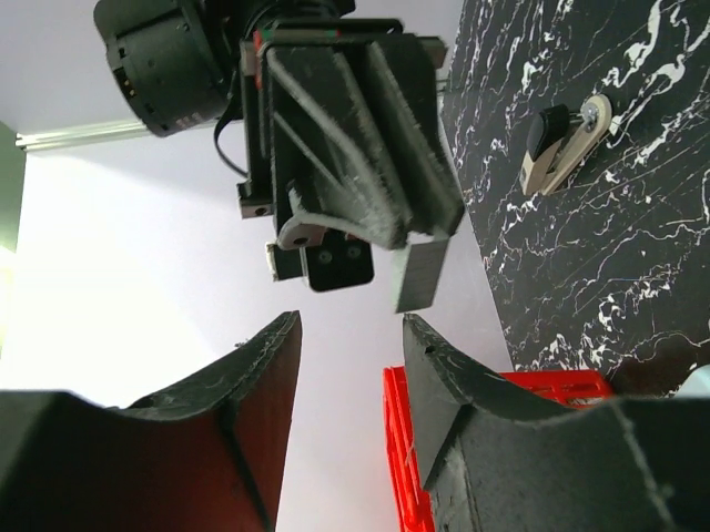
How far is the surface at (132, 181) from me, looking through this camera? Tell me briefly.
34.8 inches.
Checking: how far is the surface at (304, 90) from my camera right now? Tell me briefly.
Somewhere near 5.2 inches.
Judging from the image, how far is the surface at (132, 181) from the surface at (276, 302)? Tell me briefly.
It's about 16.0 inches.
Is the surface at (537, 244) nearer the camera than the surface at (276, 302), or is it the reverse? Tell me briefly.
Should be the surface at (537, 244).
Distance from camera: which is greater, the surface at (369, 231) or the surface at (351, 371)? Tell me briefly.
Farther: the surface at (351, 371)
Can you measure the surface at (369, 231) to the surface at (304, 90)? Tell me briefly.
The distance is about 1.9 inches.
